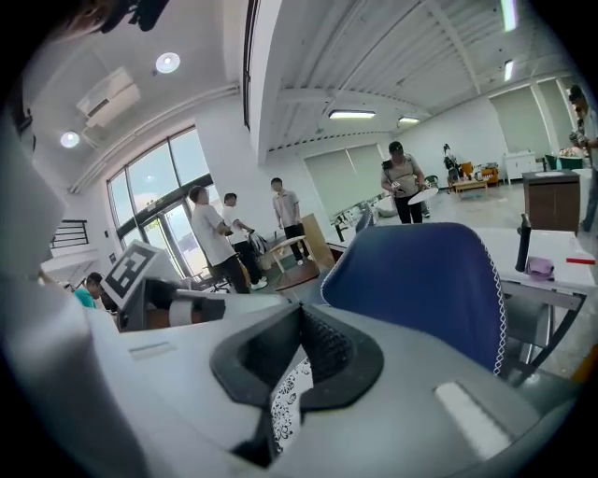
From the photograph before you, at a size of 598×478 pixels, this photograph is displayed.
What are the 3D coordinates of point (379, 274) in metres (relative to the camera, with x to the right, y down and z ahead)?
(0.173, 0.085, 0.285)

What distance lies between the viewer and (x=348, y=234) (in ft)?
4.447

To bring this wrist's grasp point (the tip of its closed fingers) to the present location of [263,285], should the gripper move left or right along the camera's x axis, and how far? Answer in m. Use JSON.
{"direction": "left", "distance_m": 0.639}

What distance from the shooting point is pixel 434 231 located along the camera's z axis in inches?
7.32

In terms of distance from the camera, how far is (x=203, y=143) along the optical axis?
2676mm

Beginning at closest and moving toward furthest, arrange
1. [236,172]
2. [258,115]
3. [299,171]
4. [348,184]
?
[258,115] < [236,172] < [299,171] < [348,184]

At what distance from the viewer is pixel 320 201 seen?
3751mm

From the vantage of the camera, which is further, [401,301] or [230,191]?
[230,191]

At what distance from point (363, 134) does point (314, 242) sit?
4.099 meters

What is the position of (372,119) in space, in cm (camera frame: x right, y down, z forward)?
(195.1, -323.3, 300.9)

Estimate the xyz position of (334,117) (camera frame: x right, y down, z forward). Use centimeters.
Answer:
(58.2, -209.4, 200.7)

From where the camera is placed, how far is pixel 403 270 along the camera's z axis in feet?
0.778

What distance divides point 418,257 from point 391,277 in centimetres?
7.2

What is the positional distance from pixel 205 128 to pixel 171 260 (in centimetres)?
343.9

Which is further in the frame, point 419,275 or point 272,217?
point 272,217

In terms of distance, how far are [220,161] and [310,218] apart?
2631 millimetres

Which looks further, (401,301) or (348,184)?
(348,184)

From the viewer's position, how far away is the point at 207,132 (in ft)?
8.676

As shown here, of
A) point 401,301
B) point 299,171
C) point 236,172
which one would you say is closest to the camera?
point 401,301

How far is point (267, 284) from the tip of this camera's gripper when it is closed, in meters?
2.403

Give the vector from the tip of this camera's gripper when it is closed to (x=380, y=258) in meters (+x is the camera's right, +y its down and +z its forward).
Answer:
(0.179, -0.006, 0.177)

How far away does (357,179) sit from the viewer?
413.0cm

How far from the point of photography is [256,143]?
233.4 centimetres

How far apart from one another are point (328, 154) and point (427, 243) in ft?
14.223

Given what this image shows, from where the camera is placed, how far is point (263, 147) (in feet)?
7.893

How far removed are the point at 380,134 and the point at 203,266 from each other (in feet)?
23.821

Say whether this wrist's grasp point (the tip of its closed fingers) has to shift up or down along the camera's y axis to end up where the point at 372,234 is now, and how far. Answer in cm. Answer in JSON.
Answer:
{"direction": "up", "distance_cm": 5.8}
